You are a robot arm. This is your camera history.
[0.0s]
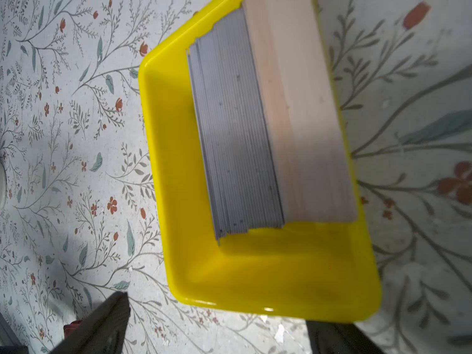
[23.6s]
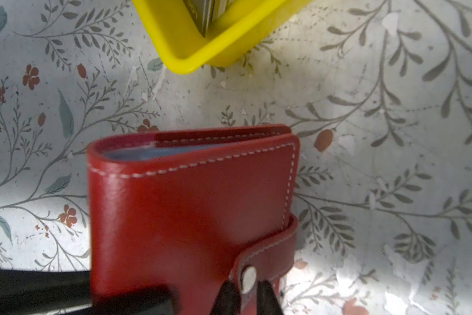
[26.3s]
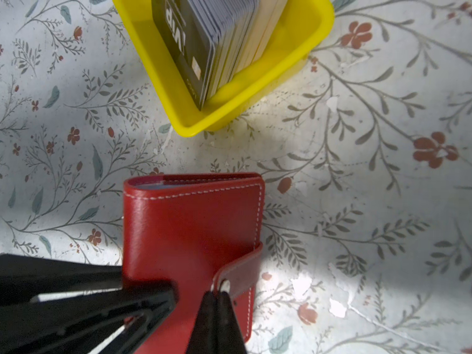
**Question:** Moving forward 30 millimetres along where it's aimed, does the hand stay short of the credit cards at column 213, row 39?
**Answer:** Yes

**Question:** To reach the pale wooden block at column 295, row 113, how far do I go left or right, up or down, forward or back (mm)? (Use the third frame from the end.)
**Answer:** The fingertips need to go 26 millimetres right, 75 millimetres up and 15 millimetres forward.

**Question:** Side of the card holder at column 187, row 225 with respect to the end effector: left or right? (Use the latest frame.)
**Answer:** Looks like left.

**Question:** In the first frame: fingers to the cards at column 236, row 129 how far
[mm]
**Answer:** The cards at column 236, row 129 is 73 millimetres away.

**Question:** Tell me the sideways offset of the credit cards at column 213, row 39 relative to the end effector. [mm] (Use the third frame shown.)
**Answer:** Should be 4 millimetres left.

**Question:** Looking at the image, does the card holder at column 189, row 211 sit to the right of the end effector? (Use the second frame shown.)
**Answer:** No

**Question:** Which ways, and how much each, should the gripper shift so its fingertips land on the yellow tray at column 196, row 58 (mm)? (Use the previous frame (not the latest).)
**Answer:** The fingertips need to go 21 millimetres left, 74 millimetres up and 37 millimetres forward.

